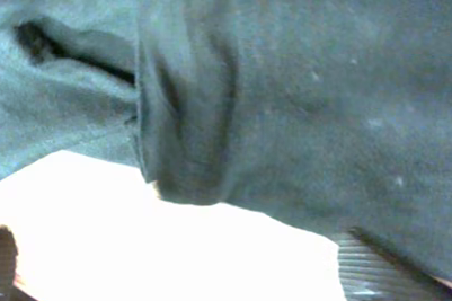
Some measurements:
Input: From the tips of the fingers, how far is it to the black garment seen at (320, 34)? (in cm)
Output: approximately 10.0 centimeters
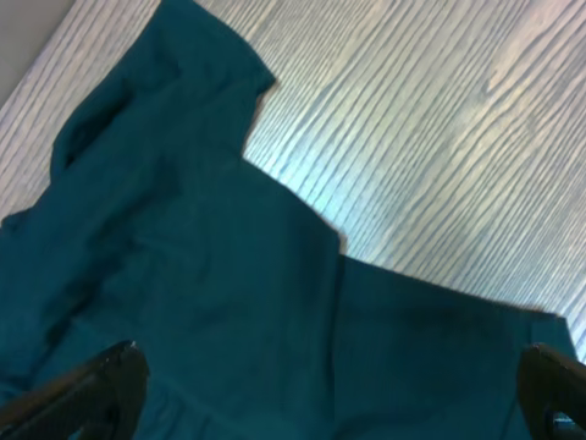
Input: From the tips of the fingers, how far is it to the black garment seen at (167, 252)? (in cm)
Output: approximately 30.8 centimeters
